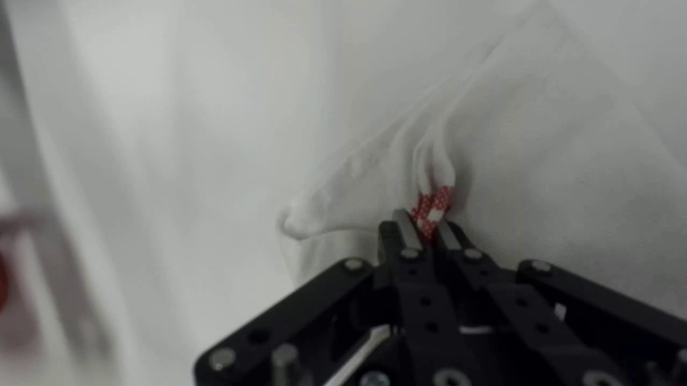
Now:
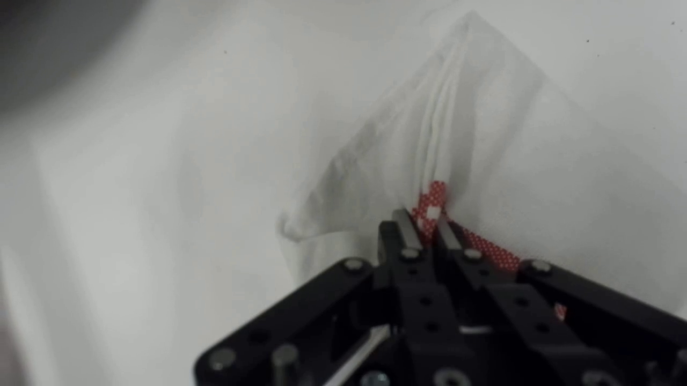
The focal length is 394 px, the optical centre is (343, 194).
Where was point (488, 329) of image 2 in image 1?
on the gripper
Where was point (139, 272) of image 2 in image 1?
[186, 153]
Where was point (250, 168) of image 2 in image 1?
[318, 25]
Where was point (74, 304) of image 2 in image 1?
[118, 185]
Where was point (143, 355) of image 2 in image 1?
[193, 245]
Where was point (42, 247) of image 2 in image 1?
[78, 119]
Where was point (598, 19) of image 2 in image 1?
out of view
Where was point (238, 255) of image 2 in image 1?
[298, 139]
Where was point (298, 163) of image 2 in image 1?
[380, 20]
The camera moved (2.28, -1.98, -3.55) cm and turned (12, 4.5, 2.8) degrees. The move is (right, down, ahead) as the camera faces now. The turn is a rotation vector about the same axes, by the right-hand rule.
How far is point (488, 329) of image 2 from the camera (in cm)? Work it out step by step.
Match in image 1: it moves with the camera, so can't triangulate
Depth by eye ≈ 10.3 cm
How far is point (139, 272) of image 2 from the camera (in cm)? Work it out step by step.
Match in image 1: (186, 153)
Lens distortion: small
With the camera's turn undone = (186, 153) rotated by (-12, -4.5, -2.8) degrees = (149, 245)
Disparity in y = 245 - 272 = -27 px
Pixels from centre = 245 - 194 = 51 px
Depth = (focal length · move down - pixels from centre · move ahead) / disparity = (394 · (-1.98) - 51 · (-3.55)) / (-27) = (-780.12 - (-181.05)) / (-27) = -599.07 / (-27) = 22.2 cm
